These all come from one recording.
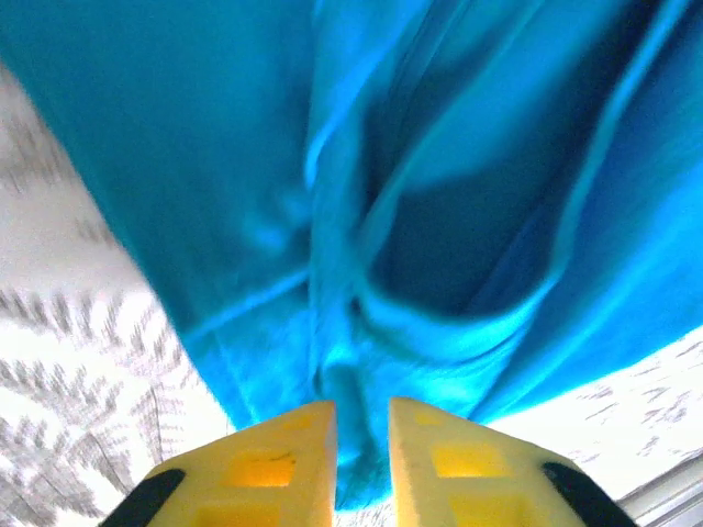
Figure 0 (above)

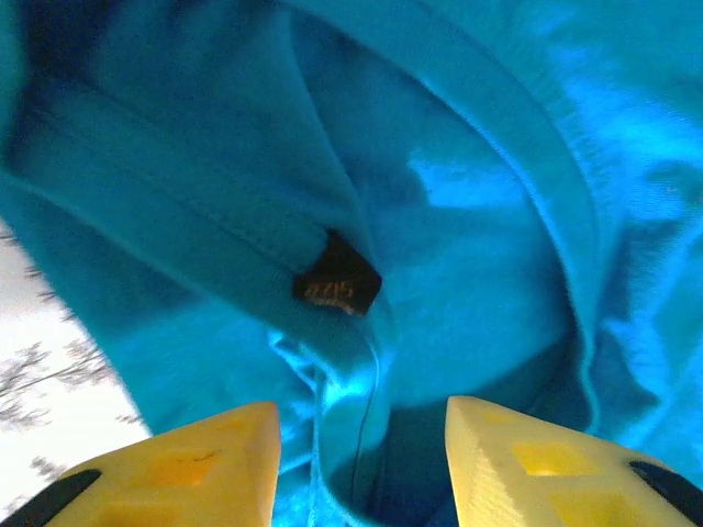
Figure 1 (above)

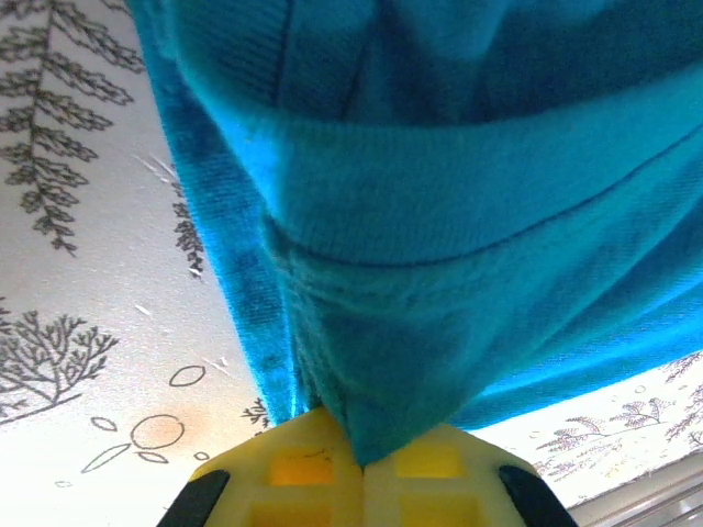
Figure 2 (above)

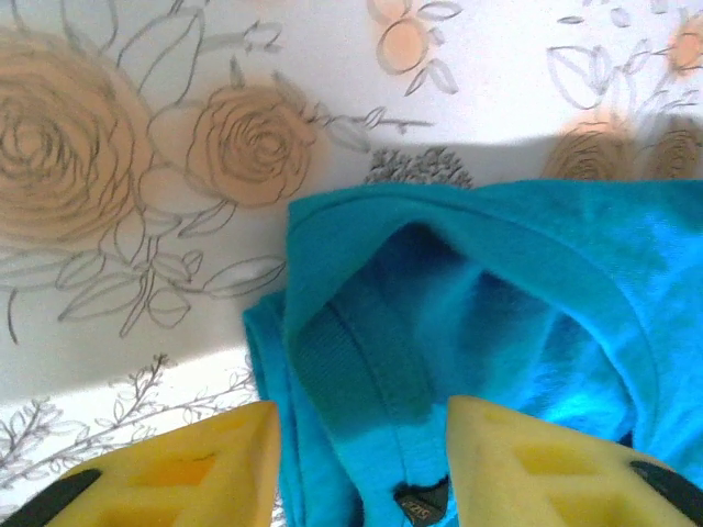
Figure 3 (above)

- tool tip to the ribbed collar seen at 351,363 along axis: 0.010m
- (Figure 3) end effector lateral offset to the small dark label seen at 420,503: right by 0.015m
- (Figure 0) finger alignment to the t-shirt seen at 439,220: right by 0.023m and up by 0.029m
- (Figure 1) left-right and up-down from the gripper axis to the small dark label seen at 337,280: left by 0.006m and up by 0.027m
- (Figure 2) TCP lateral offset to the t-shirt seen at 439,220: right by 0.012m
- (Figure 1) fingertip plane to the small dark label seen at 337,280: 0.015m
